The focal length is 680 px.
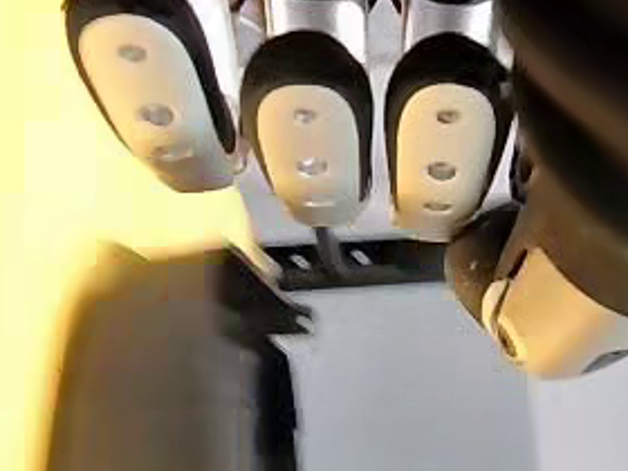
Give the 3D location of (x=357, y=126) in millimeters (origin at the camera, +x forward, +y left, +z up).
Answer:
(111, -8, 18)

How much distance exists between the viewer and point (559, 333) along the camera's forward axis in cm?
8.7

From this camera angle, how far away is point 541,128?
0.210ft

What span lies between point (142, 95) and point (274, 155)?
22 millimetres

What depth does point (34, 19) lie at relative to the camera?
0.221 m

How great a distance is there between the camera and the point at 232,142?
12.1 cm

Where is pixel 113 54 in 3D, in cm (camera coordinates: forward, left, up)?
(9.8, 2.7, 2.5)

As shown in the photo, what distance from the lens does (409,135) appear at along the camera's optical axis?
4.30 inches

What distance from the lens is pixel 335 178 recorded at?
0.121 metres

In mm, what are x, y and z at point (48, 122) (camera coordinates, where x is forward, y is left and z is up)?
(218, 79, 34)

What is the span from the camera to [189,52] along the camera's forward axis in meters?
0.099

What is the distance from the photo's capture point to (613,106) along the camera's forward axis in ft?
0.174

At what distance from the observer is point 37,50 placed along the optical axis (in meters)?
0.218
